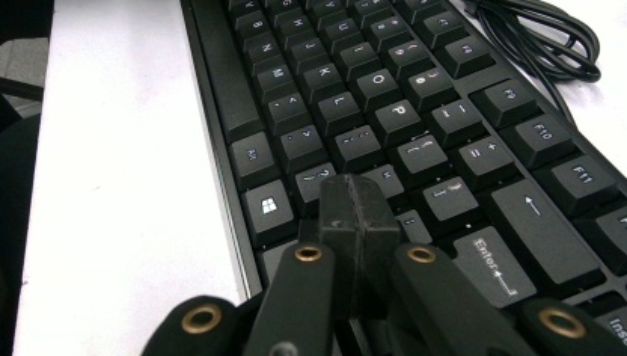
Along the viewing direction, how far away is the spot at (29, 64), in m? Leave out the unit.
1.255
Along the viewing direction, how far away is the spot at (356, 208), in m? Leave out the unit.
0.079
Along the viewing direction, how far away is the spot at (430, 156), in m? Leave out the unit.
0.116
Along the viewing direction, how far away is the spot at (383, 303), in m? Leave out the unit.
0.074
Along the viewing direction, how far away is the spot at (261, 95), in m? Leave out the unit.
0.146
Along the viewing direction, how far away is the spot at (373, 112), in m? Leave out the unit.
0.130
